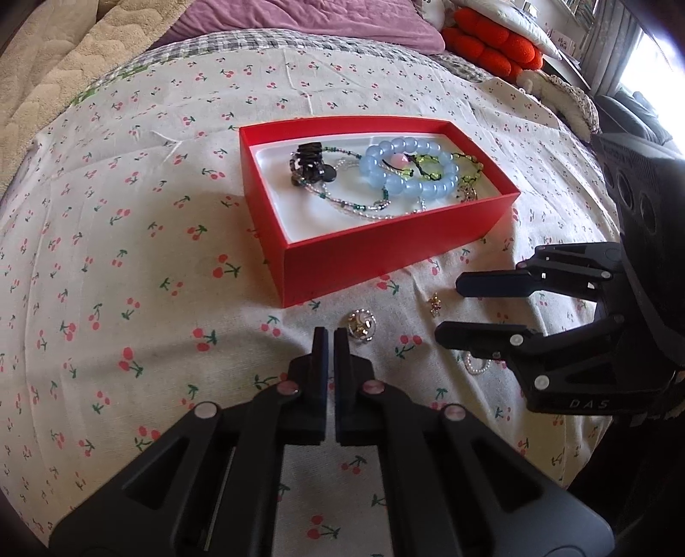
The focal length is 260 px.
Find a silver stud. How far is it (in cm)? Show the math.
Pixel: (360, 321)
Edge pixels: (346, 325), (376, 325)
Apparent size = 376 - 346 = 30 px
Actual size ~ 1.7 cm
Distance from the camera = focal length * actual size / apparent size = 260 * 1.7 / 30 = 14.7 cm
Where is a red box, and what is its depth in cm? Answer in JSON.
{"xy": [308, 269], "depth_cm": 11.5}
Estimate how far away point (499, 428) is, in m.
0.113
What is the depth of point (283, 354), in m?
0.125
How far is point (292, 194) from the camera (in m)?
0.132
